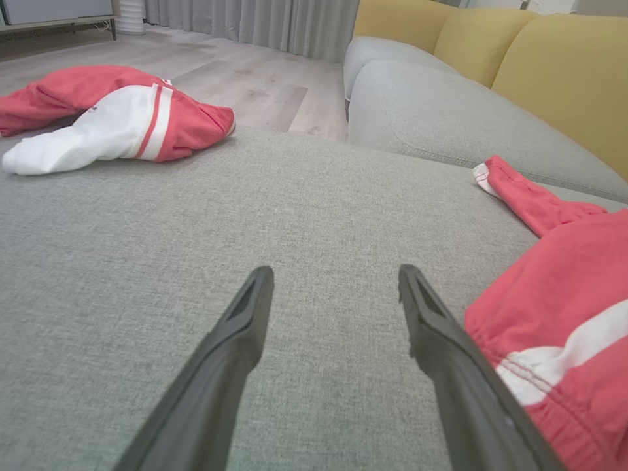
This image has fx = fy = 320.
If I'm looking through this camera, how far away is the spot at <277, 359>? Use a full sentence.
From the lens, the spot at <277, 359> is about 14.7 centimeters away.
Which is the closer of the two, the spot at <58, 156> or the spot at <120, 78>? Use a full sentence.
In this photo, of the spot at <58, 156> and the spot at <120, 78>, the one closer to the camera is the spot at <58, 156>.
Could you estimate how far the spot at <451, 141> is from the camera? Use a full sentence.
In camera coordinates, the spot at <451, 141> has a depth of 58.5 centimeters.
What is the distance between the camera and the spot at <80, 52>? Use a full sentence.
The camera is separated from the spot at <80, 52> by 200.4 centimeters.
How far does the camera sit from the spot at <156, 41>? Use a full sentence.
The estimated depth of the spot at <156, 41> from the camera is 266.4 centimeters.
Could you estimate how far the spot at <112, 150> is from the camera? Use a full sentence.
The photo places the spot at <112, 150> at a depth of 25.0 centimeters.
